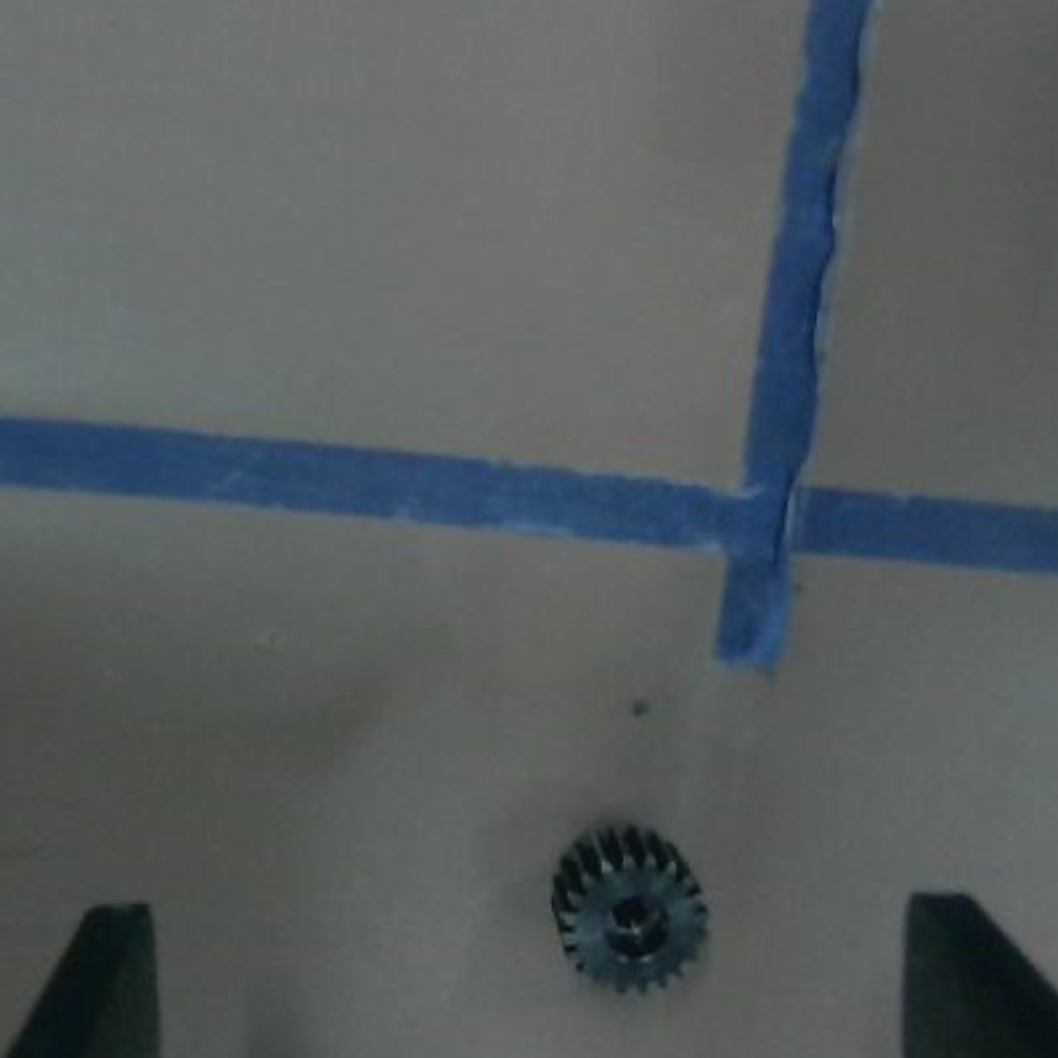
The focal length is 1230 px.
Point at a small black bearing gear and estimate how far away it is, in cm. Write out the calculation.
Location: (627, 897)
Opposite edges: (604, 828), (653, 985)
Apparent span = √((653 − 604)² + (985 − 828)²) = 164 px
Real span ≈ 2.4 cm
Distance from the camera = focal length × real span / apparent span = 1230 × 2.4 / 164 = 18.0 cm
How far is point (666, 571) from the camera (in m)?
0.180
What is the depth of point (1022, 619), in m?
0.184
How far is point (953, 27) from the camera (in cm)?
17.1
